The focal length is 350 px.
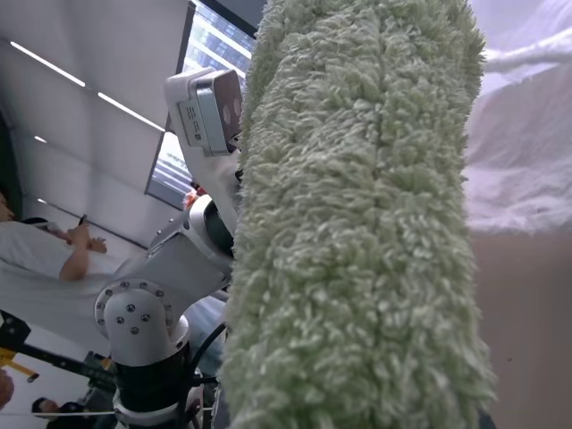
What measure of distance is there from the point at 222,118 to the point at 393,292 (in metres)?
0.149

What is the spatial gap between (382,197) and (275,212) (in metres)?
0.020

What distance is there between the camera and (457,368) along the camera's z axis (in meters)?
0.052

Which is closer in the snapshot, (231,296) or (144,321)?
(231,296)

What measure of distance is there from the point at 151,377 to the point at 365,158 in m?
0.266

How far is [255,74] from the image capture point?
0.089m

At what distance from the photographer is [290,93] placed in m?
0.074

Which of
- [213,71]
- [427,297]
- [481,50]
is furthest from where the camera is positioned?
[213,71]

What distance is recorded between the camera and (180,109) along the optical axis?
18.3 centimetres

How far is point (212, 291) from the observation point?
10.27 inches

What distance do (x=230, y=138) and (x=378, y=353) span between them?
0.157 m

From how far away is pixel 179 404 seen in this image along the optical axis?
275mm

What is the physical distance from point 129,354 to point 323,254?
25.2 cm

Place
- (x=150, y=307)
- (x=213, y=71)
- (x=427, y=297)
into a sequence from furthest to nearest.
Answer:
1. (x=150, y=307)
2. (x=213, y=71)
3. (x=427, y=297)

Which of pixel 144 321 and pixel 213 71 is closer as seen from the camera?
pixel 213 71

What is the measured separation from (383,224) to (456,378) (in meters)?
0.026

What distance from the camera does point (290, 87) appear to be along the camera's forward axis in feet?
0.243

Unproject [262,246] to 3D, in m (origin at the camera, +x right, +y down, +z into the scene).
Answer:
(-0.004, 0.006, 0.067)

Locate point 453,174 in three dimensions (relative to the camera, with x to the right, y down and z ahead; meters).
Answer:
(0.033, -0.008, 0.067)

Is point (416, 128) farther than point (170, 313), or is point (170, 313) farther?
point (170, 313)

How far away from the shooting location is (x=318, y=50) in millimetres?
73

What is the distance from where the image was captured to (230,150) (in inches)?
7.61

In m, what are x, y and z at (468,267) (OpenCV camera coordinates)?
(0.032, 0.009, 0.060)
